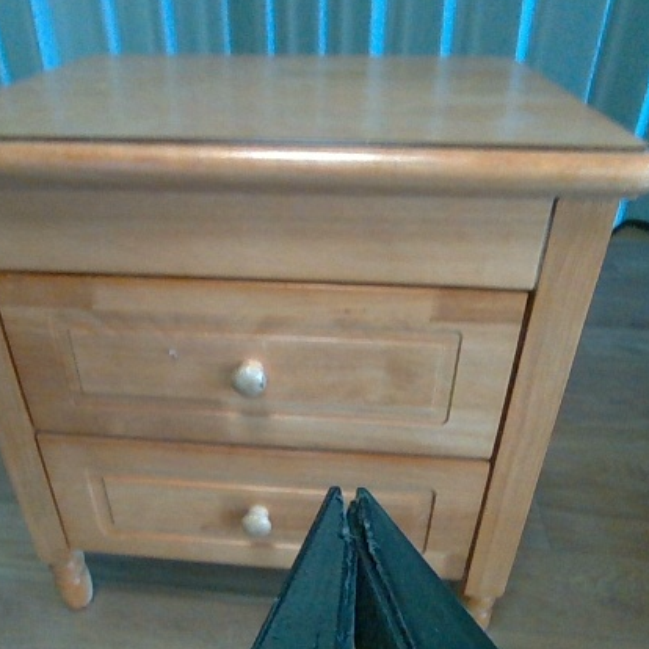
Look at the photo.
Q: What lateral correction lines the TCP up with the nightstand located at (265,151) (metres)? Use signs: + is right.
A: -0.02
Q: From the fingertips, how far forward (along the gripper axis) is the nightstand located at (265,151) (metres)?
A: 0.30
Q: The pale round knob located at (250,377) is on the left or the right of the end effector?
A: left
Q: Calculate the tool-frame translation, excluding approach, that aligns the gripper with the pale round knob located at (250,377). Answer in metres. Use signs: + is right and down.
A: (-0.03, 0.17)
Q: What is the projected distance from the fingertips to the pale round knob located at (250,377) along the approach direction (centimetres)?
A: 31
